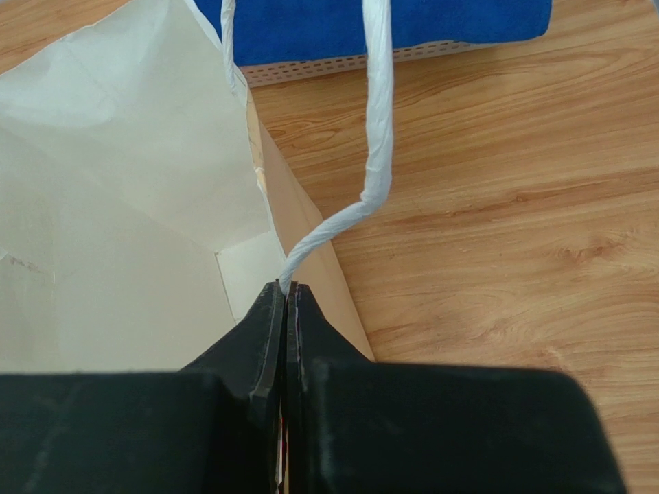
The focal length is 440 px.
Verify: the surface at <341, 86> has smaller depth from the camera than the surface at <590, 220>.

no

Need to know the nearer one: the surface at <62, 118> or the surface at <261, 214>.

the surface at <62, 118>

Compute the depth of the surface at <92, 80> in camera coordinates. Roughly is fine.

20 cm

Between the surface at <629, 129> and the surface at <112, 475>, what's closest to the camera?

the surface at <112, 475>

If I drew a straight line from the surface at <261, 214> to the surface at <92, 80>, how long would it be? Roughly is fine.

18 cm

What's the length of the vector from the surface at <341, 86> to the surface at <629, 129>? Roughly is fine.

25 cm

